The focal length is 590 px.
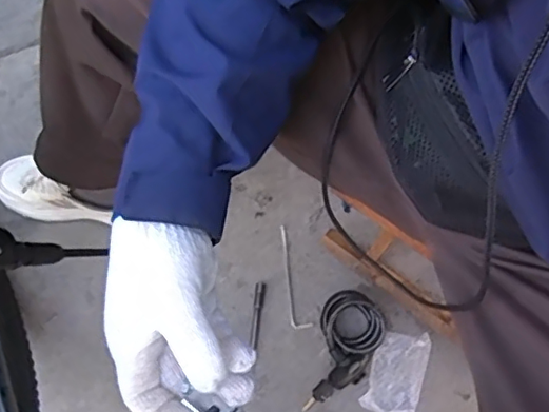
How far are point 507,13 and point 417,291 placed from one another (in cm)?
61.1

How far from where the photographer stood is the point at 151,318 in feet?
1.284

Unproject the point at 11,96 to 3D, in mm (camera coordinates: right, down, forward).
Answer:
(-455, -189, 999)

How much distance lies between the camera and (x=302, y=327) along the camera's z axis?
886 millimetres

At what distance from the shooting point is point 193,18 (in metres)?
0.422

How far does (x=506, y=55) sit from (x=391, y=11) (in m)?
0.168

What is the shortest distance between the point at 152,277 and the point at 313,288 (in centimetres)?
53.5

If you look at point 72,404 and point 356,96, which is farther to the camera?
point 72,404

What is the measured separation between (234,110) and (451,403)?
629 mm

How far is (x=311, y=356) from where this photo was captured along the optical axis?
0.876 metres

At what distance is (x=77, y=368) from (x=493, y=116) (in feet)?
2.380

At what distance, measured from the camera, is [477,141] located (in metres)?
0.410

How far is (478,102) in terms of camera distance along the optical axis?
40.3 cm

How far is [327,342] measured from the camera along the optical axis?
2.773ft

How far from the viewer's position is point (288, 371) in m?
0.868

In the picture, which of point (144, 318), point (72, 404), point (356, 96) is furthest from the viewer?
point (72, 404)

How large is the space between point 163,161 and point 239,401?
171 mm

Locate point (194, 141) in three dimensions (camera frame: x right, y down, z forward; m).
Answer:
(-0.057, -0.046, 0.414)

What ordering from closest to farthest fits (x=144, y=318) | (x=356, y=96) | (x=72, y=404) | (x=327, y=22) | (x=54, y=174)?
(x=144, y=318) < (x=327, y=22) < (x=356, y=96) < (x=54, y=174) < (x=72, y=404)

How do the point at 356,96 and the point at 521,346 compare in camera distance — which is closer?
the point at 521,346

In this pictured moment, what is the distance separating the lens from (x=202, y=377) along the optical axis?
0.373m

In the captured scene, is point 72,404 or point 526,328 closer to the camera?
point 526,328

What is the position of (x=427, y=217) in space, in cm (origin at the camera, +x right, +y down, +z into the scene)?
(12.4, 0.9, 47.9)
